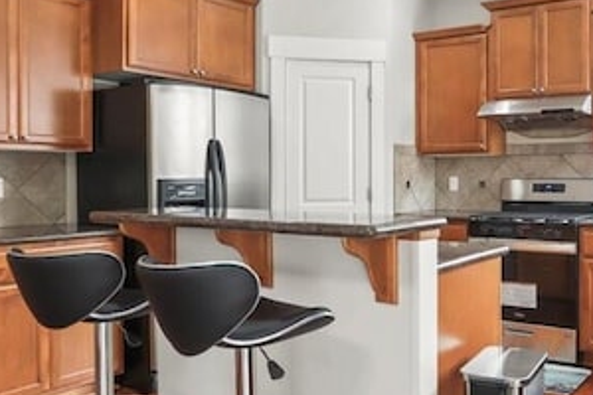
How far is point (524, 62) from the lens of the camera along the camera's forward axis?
409 centimetres

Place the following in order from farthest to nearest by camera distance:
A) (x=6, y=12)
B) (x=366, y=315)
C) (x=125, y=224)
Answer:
(x=6, y=12)
(x=125, y=224)
(x=366, y=315)

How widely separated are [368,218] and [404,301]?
0.28 metres

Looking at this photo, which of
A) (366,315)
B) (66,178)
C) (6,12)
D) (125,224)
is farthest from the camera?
(66,178)

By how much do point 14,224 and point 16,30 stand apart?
3.66 ft

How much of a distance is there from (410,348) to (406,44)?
11.0ft

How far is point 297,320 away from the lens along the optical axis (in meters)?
1.77

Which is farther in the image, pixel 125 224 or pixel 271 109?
pixel 271 109

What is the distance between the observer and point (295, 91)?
14.8 ft

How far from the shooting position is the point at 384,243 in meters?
1.82

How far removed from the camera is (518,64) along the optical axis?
13.5 feet

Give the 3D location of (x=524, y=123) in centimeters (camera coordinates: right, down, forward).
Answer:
(168, -55, 431)

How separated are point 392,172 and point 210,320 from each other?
3266 millimetres

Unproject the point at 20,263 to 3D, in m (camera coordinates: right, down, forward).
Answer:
(-0.81, 0.20, 2.08)

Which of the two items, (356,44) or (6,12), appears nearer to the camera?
(6,12)

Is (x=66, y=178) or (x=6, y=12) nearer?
(x=6, y=12)

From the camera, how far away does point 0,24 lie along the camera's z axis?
3.53m

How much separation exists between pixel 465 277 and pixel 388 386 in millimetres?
488

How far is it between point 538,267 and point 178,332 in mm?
2742

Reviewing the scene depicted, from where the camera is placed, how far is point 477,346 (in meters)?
2.23

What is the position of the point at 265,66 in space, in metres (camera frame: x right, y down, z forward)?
(-0.19, -0.94, 4.50)

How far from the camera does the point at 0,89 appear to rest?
354 cm

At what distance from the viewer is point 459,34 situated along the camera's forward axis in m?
4.47
